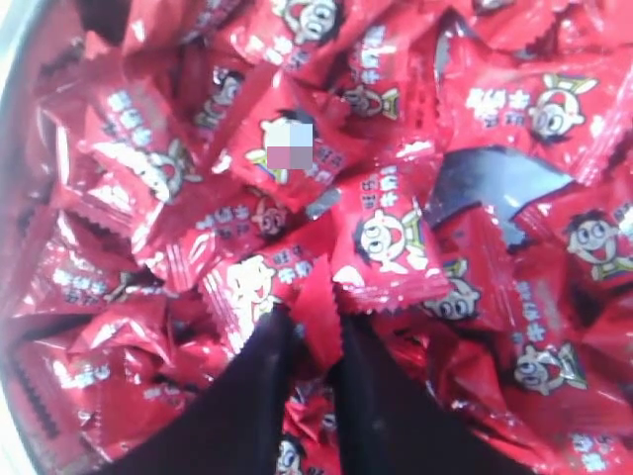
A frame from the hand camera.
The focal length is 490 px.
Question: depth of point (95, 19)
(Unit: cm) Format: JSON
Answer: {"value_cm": 11.7}

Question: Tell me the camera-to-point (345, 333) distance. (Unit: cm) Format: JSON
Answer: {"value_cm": 10.3}

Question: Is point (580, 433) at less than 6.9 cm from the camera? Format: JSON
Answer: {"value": false}

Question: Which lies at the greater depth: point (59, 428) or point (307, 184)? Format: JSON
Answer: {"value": "point (59, 428)"}

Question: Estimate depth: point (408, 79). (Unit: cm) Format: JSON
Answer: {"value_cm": 11.3}

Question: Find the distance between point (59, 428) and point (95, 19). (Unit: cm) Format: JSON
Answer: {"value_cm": 11.4}

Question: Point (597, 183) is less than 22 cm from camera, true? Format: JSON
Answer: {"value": true}

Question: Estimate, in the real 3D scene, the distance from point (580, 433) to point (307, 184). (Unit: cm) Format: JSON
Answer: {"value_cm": 8.5}

